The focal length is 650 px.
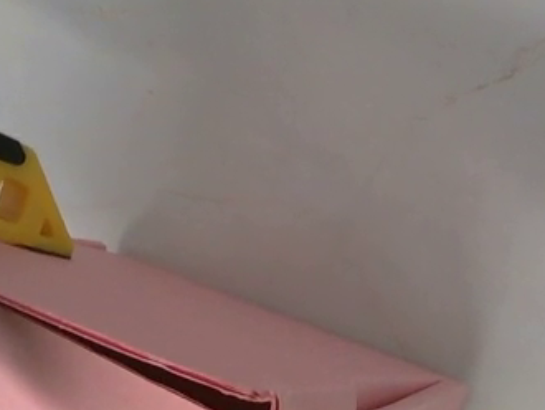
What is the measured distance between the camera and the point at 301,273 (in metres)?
0.237

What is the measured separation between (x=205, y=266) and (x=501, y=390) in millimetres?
118

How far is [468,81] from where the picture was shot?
0.223 m

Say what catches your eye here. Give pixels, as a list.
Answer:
- dark slit (167, 377)

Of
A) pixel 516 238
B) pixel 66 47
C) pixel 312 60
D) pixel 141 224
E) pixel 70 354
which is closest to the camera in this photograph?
pixel 70 354

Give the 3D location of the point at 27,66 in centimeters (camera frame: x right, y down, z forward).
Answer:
(-11.7, -6.5, 31.5)

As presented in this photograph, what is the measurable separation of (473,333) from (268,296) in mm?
75

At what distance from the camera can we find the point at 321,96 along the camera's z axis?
0.806 ft

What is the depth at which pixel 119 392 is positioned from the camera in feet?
0.377

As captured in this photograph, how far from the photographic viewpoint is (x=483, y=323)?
0.679 ft

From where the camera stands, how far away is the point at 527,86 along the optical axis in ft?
0.703

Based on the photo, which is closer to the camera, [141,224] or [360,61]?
[360,61]

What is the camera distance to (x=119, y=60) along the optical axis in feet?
0.956

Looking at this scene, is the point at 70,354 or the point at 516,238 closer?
the point at 70,354

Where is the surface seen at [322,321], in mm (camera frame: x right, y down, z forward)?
(18, 42, 231)

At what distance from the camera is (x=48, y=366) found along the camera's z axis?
0.409 ft

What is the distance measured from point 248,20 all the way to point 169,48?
3.8 cm

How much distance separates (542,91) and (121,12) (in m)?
0.182
